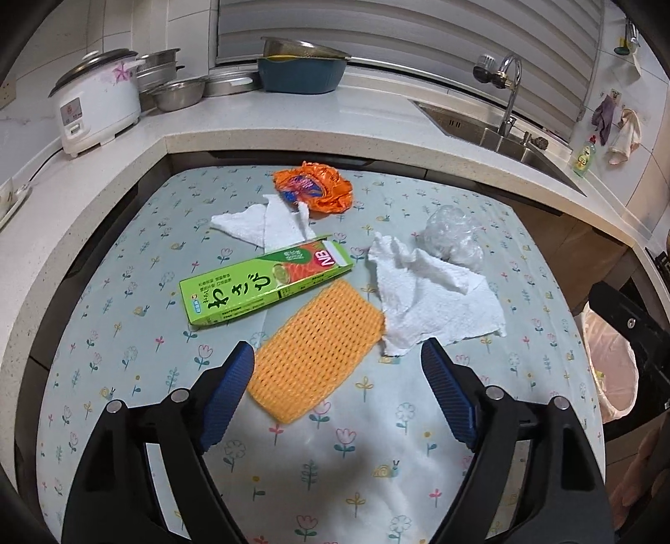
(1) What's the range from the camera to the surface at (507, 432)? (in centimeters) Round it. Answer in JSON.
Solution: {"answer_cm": 5}
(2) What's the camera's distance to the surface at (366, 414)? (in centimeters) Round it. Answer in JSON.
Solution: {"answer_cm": 18}
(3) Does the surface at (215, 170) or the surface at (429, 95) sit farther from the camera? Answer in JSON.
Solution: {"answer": "surface at (429, 95)"}
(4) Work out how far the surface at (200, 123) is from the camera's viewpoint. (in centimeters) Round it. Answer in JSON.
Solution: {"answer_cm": 39}
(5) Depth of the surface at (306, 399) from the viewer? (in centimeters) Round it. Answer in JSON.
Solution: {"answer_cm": 17}
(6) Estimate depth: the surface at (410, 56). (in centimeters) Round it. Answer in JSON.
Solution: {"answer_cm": 67}
